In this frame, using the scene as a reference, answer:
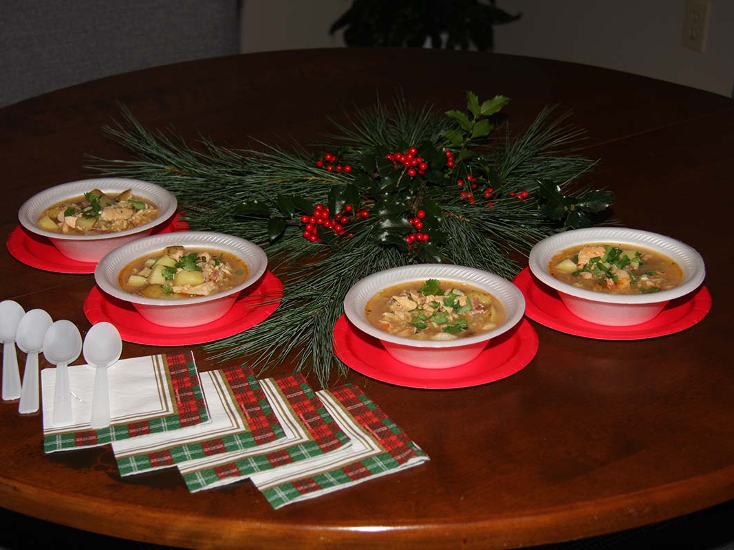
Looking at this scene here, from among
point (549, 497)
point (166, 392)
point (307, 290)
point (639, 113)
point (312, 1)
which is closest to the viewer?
point (549, 497)

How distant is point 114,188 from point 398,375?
678 mm

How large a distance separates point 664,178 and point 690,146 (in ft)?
0.56

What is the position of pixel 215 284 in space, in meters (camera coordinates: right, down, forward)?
(-0.20, 0.01, 1.14)

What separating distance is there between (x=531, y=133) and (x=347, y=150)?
0.33 meters

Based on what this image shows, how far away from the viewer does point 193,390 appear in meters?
1.00

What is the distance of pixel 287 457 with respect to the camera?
0.89 meters

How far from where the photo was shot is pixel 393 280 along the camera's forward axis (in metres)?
1.11

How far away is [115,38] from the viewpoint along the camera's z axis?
2460 millimetres

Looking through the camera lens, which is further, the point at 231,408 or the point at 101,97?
the point at 101,97

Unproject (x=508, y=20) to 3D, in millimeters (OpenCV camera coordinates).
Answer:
(610, -1094, 3719)

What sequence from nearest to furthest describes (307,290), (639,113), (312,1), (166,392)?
(166,392) < (307,290) < (639,113) < (312,1)

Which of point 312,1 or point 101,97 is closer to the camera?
point 101,97

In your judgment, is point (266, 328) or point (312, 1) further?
point (312, 1)

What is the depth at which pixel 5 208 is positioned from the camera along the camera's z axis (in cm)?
150

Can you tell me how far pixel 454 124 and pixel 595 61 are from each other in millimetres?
2479

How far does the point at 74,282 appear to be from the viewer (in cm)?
127

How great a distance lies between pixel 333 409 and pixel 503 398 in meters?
0.19

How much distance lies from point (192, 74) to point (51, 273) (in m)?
0.99

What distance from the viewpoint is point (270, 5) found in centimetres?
412

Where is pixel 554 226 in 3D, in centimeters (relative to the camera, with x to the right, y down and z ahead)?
(29, -8, 134)

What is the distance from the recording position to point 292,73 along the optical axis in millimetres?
2138

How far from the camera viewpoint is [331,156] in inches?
55.9
